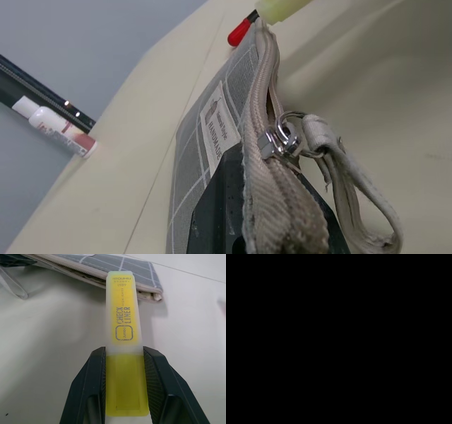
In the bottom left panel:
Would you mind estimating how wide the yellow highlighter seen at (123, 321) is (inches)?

Approx. 0.9 in.

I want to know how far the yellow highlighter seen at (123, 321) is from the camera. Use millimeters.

Approx. 97 mm.

